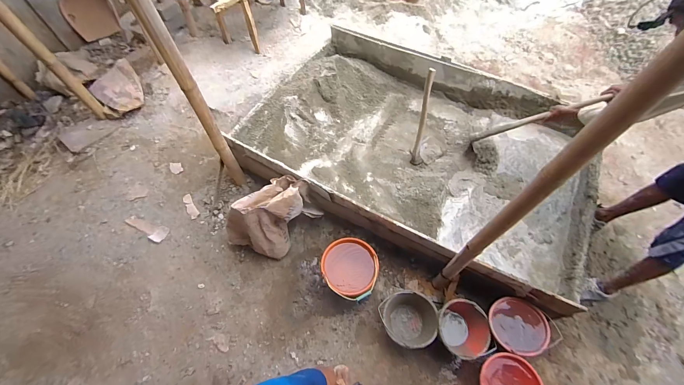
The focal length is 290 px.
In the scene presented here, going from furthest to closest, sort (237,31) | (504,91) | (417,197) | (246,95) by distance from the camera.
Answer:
(237,31) → (246,95) → (504,91) → (417,197)

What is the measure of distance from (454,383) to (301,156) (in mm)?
1448

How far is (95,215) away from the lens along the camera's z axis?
68.58 inches

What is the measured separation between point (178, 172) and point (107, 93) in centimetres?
91.4

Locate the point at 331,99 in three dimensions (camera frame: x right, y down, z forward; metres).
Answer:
(-0.070, -0.633, 1.982)

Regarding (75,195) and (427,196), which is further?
(75,195)

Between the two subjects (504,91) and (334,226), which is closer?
(334,226)

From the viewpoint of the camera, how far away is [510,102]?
6.249 ft

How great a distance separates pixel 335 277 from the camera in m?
1.412

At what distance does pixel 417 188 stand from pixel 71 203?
2101mm

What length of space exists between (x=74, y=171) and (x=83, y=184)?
0.159 m

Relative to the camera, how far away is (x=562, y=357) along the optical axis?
54.46 inches

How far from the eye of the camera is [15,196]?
72.33 inches

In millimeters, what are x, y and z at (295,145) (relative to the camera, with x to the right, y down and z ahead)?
(-297, -300, 1864)

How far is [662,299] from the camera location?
1510 millimetres

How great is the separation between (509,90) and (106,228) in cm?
260.4

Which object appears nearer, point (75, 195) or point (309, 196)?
point (309, 196)

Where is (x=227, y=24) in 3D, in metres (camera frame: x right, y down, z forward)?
(-0.918, -1.345, 2.336)

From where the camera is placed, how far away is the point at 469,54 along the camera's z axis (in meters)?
2.462

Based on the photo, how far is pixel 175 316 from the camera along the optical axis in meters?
1.489

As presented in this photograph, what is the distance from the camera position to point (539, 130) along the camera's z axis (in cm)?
186.9

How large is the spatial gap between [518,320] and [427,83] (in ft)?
3.796

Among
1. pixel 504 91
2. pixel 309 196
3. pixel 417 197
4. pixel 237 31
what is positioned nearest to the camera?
pixel 309 196
